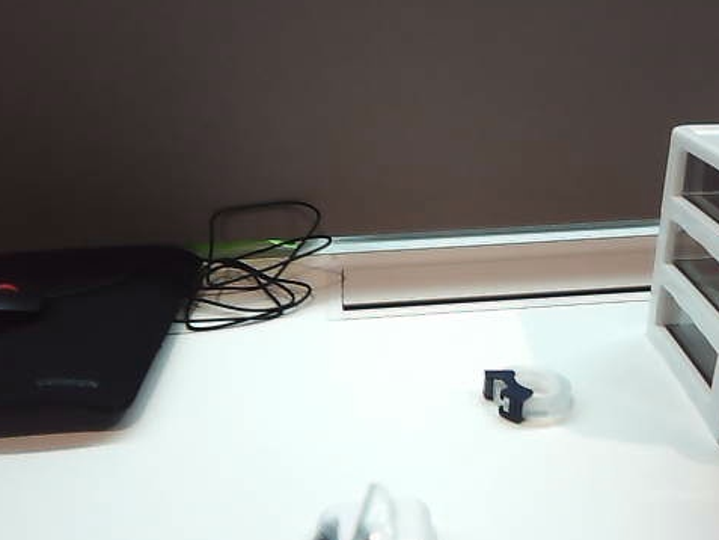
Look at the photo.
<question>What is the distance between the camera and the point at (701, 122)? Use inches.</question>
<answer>25.9 inches</answer>
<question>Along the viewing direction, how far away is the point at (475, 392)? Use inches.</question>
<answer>17.7 inches</answer>
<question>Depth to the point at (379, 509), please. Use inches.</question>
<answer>13.1 inches</answer>
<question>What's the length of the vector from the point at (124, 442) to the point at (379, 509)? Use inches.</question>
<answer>7.0 inches</answer>
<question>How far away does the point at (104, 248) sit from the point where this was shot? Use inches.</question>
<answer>26.7 inches</answer>
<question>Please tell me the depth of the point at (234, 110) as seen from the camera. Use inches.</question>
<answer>26.3 inches</answer>
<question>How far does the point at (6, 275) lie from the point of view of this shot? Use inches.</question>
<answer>24.1 inches</answer>
